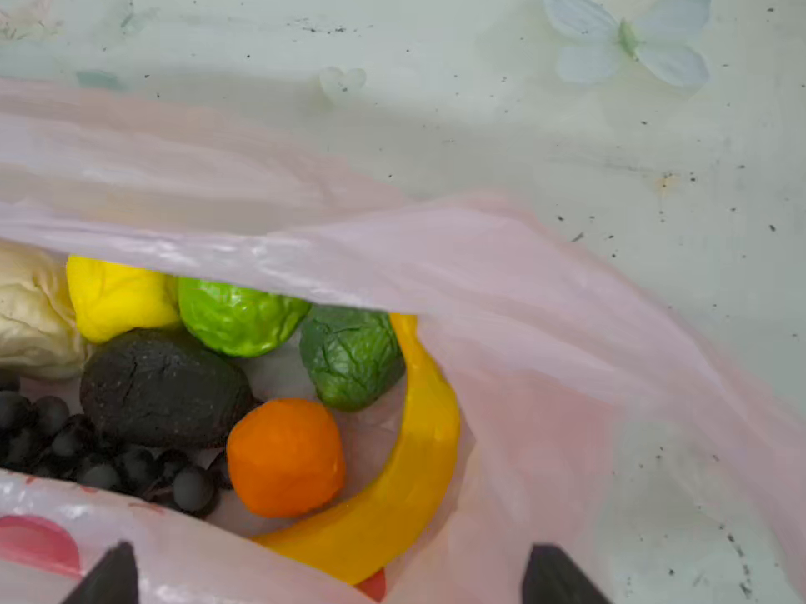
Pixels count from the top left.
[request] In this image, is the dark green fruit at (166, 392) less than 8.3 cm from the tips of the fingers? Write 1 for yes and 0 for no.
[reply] 0
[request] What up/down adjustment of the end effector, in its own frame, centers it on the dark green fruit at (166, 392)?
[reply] 8.5 cm down
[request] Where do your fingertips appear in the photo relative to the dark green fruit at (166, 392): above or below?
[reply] below
